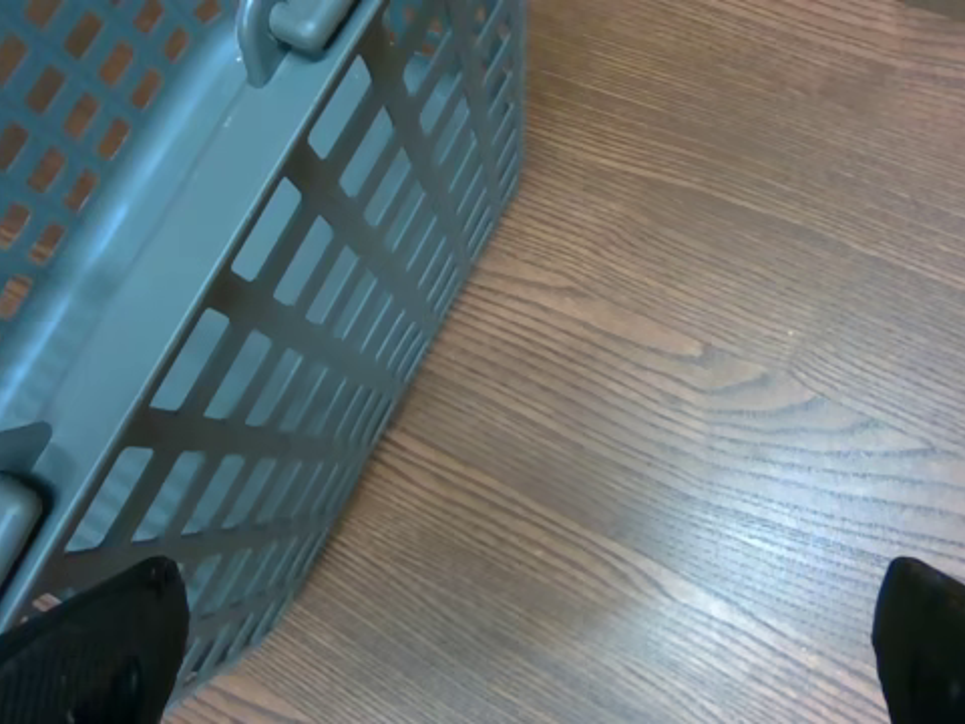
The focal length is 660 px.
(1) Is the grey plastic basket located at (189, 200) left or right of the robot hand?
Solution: It's left for the grey plastic basket located at (189, 200).
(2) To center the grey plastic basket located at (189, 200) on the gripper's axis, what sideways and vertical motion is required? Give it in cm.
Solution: The alignment correction needed for the grey plastic basket located at (189, 200) in the gripper frame is 6.6 centimetres to the left and 4.5 centimetres up.
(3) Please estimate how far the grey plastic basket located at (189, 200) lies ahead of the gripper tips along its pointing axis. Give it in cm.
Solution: Estimated 6.0 centimetres.
